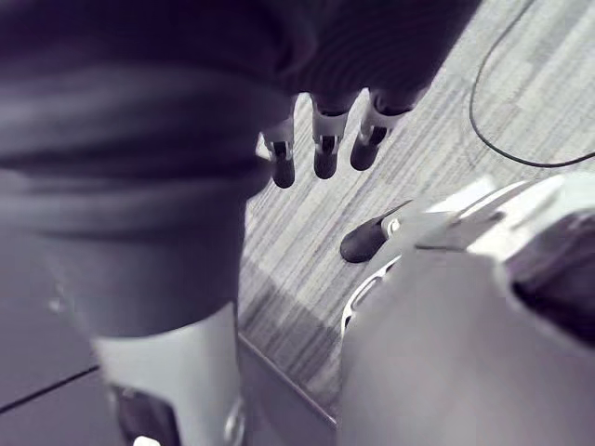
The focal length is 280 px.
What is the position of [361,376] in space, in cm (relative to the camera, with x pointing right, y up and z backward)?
(3.3, -6.8, -13.2)

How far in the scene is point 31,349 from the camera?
0.226m

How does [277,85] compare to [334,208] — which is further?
[334,208]

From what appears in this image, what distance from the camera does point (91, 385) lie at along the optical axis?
23.3 cm

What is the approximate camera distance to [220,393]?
8.2cm

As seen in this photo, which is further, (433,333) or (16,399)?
(16,399)

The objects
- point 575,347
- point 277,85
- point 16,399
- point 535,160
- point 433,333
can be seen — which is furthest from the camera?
point 535,160

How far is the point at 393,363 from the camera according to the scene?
0.122 meters

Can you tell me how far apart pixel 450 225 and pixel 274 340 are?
1.763 feet

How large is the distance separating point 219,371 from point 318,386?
62.0cm

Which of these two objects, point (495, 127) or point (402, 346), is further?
point (495, 127)

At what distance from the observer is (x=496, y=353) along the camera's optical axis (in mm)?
98

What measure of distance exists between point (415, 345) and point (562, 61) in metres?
0.749

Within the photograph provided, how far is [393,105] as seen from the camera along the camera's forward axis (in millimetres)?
107

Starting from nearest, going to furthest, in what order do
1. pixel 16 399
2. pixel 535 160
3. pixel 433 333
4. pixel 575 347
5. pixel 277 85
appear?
pixel 277 85 → pixel 575 347 → pixel 433 333 → pixel 16 399 → pixel 535 160

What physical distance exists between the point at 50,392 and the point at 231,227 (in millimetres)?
254

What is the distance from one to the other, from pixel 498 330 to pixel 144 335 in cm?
11.7

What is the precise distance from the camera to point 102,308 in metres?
0.054

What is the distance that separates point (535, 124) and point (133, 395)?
0.755 metres

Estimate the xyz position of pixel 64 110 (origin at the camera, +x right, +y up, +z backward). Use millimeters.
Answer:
(-32, 18, -40)

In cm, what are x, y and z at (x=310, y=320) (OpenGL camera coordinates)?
(4.6, -19.3, -62.6)

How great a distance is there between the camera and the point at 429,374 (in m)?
0.108

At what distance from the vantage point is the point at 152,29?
37 mm
